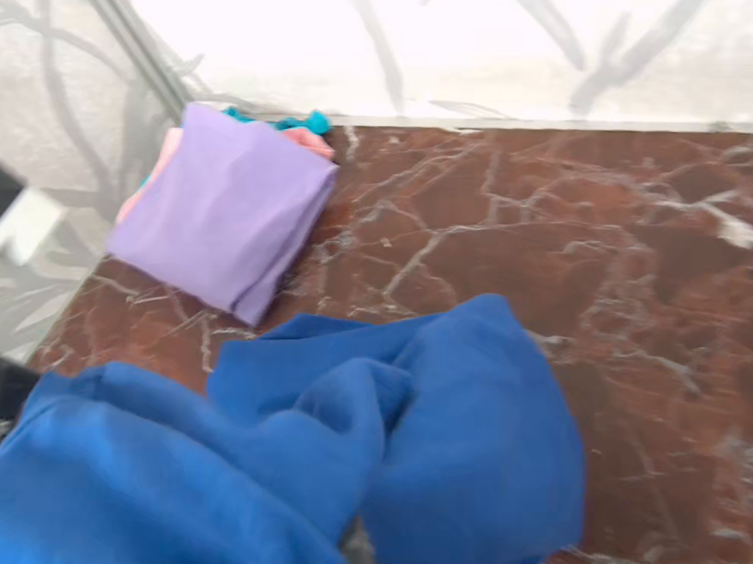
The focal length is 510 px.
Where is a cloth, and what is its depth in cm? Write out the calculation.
Position in the image: (216, 227)
Endpoints: (179, 288), (270, 127)
Apparent size = sqrt((270 - 179)**2 + (288 - 127)**2) = 185 px
Real size ~ 19.3 cm
Depth = focal length * real size / apparent size = 510 * 19.3 / 185 = 53.2 cm
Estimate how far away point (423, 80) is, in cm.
59.9
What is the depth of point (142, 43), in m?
0.776
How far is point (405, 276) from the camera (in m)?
0.483
